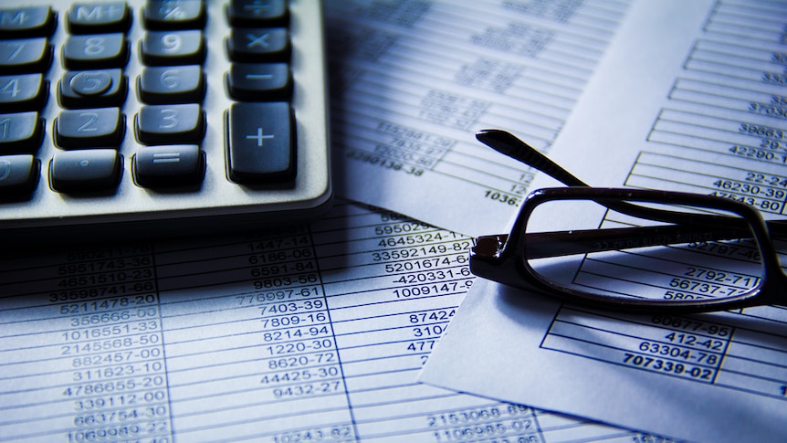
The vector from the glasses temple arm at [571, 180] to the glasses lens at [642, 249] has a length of 0.022 m.
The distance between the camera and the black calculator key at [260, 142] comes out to 0.232 m.
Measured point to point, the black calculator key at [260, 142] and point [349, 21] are 0.082 m apart.
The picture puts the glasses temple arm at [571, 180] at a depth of 0.223 m.
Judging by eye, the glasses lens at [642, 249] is 0.225 m from the camera.
